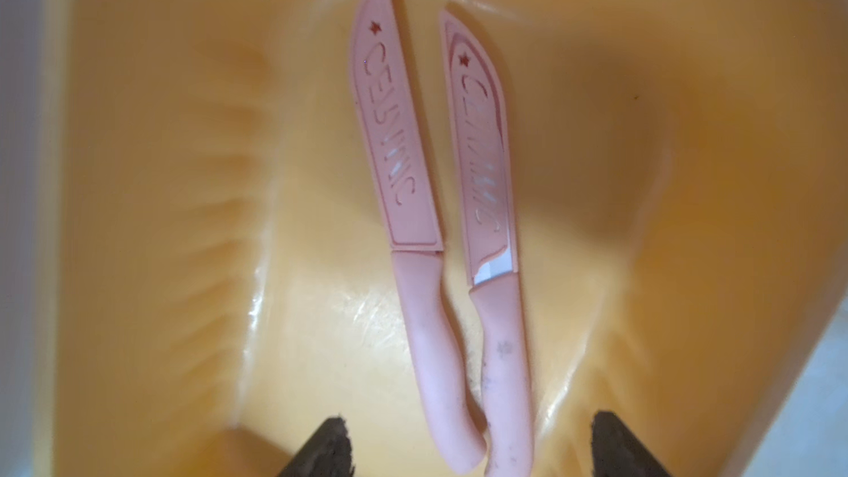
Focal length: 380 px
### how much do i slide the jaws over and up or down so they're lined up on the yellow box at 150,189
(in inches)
3.7 to the left and 1.9 up

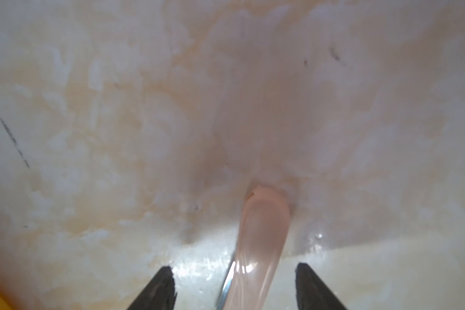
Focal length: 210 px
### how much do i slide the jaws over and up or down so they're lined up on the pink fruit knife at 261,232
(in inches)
0.6 to the right and 0.6 up

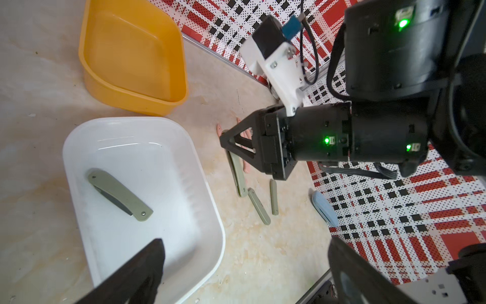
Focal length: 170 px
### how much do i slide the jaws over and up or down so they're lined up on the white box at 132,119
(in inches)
6.7 to the left and 0.4 up

